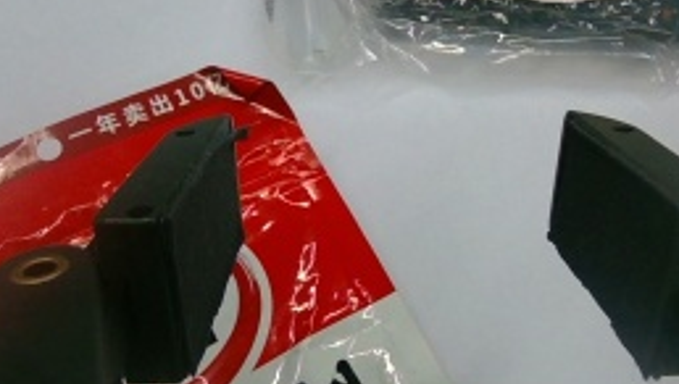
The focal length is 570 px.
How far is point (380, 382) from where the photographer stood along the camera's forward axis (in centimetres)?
16.9

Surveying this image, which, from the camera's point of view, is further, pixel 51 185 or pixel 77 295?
pixel 51 185

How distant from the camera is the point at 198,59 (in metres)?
0.250

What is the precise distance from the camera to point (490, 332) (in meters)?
0.188

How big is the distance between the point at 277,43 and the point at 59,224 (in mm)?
122

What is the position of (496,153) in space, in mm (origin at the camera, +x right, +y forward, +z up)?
(65, 233, 16)

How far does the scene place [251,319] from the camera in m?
0.176

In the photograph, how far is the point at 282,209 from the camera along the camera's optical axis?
0.633ft

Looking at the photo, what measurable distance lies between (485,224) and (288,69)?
0.351 ft

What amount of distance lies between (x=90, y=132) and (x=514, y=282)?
153mm

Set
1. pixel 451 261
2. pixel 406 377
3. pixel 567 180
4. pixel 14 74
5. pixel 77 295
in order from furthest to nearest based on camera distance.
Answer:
1. pixel 14 74
2. pixel 451 261
3. pixel 406 377
4. pixel 567 180
5. pixel 77 295

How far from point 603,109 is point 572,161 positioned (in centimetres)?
17.6

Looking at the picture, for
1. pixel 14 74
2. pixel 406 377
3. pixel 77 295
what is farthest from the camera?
pixel 14 74

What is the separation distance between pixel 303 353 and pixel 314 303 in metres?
0.016

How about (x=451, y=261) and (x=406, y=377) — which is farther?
(x=451, y=261)

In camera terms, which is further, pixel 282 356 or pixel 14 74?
pixel 14 74

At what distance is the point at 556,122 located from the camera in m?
0.246

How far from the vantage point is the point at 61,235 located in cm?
17.9

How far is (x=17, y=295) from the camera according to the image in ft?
0.231

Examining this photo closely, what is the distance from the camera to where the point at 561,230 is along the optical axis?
0.342ft

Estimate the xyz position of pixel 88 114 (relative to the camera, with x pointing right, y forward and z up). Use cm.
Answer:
(-8.3, 19.0, 2.6)

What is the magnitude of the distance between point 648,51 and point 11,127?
27.4 centimetres

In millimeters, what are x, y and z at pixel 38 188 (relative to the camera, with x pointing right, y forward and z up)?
(-94, 182, 1)
